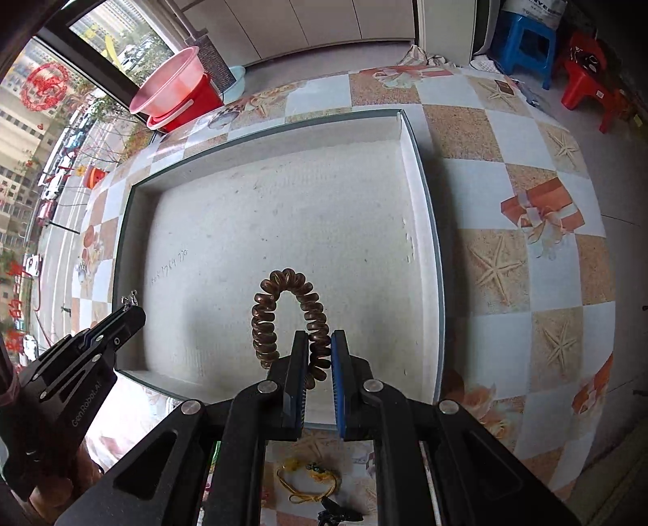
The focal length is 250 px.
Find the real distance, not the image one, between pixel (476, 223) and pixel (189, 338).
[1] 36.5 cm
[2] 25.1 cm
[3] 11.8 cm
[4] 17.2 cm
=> [2]
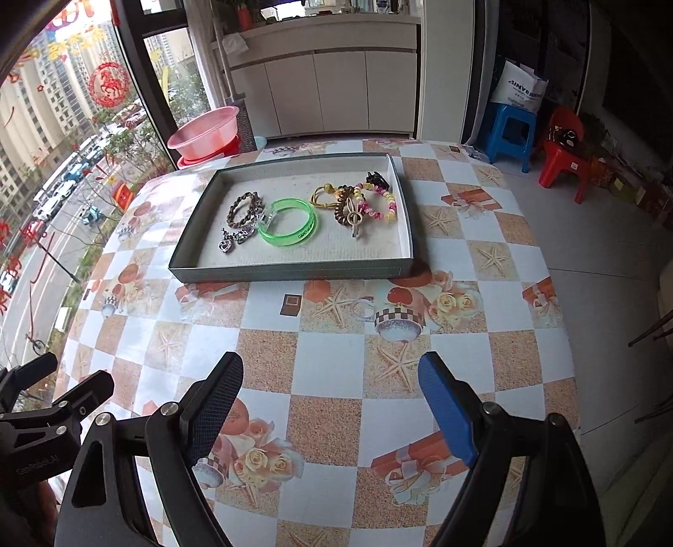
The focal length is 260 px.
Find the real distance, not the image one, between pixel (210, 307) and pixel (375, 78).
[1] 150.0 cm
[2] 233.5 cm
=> [1]
